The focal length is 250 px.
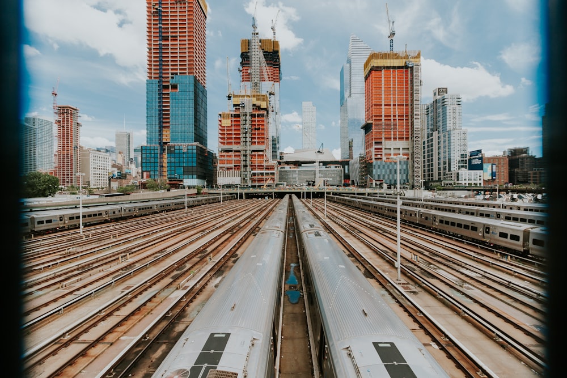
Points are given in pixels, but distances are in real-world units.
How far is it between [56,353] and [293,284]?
35.8ft

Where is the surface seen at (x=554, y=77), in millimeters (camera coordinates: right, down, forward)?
(2194, -903, 2057)

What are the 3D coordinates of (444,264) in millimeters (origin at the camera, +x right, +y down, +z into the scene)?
(11040, 5200, 17406)

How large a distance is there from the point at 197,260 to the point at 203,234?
29.0 feet

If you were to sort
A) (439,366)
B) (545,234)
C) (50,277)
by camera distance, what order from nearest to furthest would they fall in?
(545,234) < (439,366) < (50,277)

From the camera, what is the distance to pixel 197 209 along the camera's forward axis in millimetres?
57719

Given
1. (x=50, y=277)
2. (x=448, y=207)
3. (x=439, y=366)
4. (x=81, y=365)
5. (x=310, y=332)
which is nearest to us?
(x=439, y=366)

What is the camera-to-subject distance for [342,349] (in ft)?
17.5

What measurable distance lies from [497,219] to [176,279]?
28.5 m

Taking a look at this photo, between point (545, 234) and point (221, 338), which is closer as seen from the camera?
point (545, 234)

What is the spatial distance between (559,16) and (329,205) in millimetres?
71350

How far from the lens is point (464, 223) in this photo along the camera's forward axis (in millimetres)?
23562

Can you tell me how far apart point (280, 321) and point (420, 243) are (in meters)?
18.6

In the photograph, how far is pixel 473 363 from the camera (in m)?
8.09

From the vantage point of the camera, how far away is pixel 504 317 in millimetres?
10586

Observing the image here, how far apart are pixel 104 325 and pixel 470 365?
13309 mm

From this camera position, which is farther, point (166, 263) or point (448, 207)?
point (448, 207)

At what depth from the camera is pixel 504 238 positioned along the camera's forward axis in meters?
19.3

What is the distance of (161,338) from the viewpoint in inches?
374

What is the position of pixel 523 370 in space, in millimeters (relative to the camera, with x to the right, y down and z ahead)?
(7306, 5538, 7738)

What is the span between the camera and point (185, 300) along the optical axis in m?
12.4

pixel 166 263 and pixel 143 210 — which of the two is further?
pixel 143 210

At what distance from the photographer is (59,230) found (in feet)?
99.0
